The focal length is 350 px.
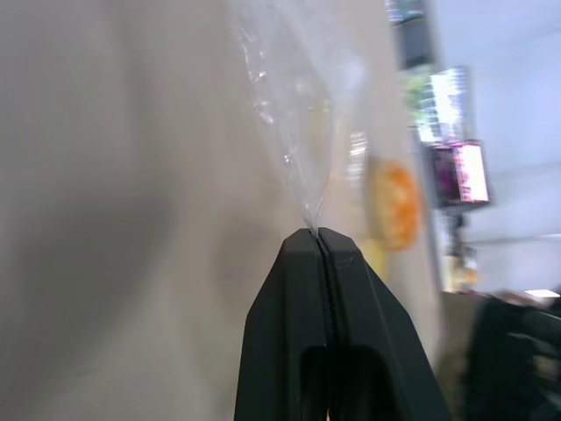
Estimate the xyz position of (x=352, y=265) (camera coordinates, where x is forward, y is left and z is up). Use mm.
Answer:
(72, -15, -11)

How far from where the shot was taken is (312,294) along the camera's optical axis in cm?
6.5

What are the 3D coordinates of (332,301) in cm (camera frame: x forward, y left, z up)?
(6.7, -1.0, -1.7)

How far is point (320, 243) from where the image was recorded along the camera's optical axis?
0.278 feet

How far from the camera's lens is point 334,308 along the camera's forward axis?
2.58 inches

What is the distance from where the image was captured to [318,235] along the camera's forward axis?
0.091 m

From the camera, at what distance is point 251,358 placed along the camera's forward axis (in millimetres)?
58

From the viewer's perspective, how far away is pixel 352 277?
69mm

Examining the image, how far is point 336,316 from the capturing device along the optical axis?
2.51 inches

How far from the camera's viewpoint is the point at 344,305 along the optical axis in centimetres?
6.3

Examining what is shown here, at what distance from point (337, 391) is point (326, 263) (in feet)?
0.082

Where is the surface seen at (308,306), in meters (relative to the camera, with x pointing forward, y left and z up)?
(0.063, -0.005, -0.017)

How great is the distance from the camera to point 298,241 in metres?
0.084
